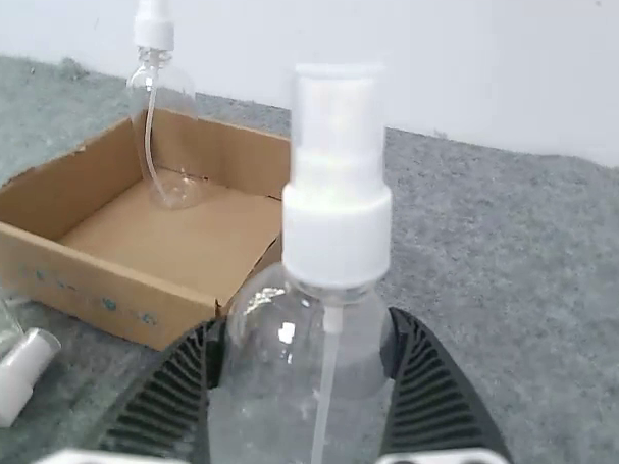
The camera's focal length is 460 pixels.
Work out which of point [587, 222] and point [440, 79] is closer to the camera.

point [587, 222]

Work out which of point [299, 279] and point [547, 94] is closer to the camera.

point [299, 279]

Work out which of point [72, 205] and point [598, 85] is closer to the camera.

point [72, 205]

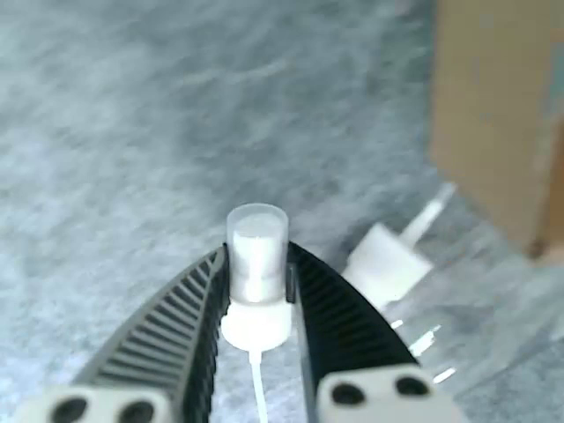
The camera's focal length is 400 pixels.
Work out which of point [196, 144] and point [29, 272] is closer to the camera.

point [196, 144]

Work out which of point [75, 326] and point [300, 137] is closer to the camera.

point [300, 137]

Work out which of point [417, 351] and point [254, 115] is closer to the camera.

point [254, 115]

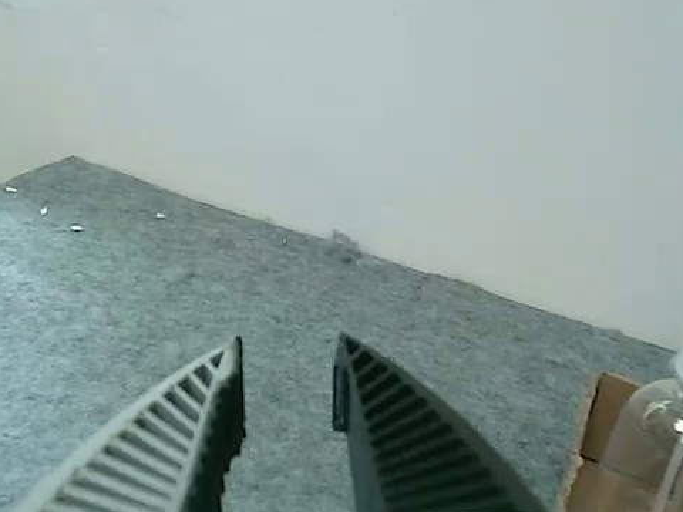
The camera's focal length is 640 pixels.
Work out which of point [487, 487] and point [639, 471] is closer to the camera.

point [487, 487]

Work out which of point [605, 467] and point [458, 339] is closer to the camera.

point [605, 467]

